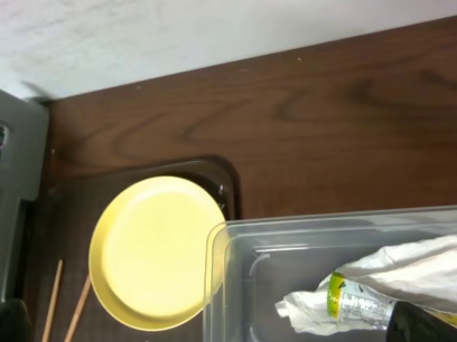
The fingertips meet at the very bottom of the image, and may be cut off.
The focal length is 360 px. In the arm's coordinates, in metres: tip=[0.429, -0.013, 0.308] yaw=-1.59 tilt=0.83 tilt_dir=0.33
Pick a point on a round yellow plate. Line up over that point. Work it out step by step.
Round yellow plate: pixel (160, 217)
Spot straight below the gripper: (310, 329)
Error right in the picture ≈ -0.175 m
Error up in the picture ≈ 0.135 m
Picture right, in the arm's axes = (cos(yaw), sin(yaw)) = (cos(-1.59), sin(-1.59)) = (-0.019, -1.000)
Picture up, in the arm's axes = (-sin(yaw), cos(yaw)) = (1.000, -0.019)
Move = error right × picture right + error up × picture up = -0.175 × (-0.019, -1.000) + 0.135 × (1.000, -0.019) = (0.138, 0.172) m
New position = tip + move = (0.429, -0.013) + (0.138, 0.172) = (0.567, 0.159) m
Distance to move = √(0.138² + 0.172²) = 0.221 m
Already lined up (within 0.02 m)? 0.221 ≥ 0.02, so no
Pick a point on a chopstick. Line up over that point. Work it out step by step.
Chopstick: pixel (56, 284)
Spot straight below the gripper: (310, 329)
Error right in the picture ≈ -0.327 m
Error up in the picture ≈ 0.055 m
Picture right, in the arm's axes = (cos(yaw), sin(yaw)) = (cos(-1.59), sin(-1.59)) = (-0.019, -1.000)
Picture up, in the arm's axes = (-sin(yaw), cos(yaw)) = (1.000, -0.019)
Move = error right × picture right + error up × picture up = -0.327 × (-0.019, -1.000) + 0.055 × (1.000, -0.019) = (0.061, 0.326) m
New position = tip + move = (0.429, -0.013) + (0.061, 0.326) = (0.490, 0.313) m
Distance to move = √(0.061² + 0.326²) = 0.332 m
Already lined up (within 0.02 m)? 0.332 ≥ 0.02, so no
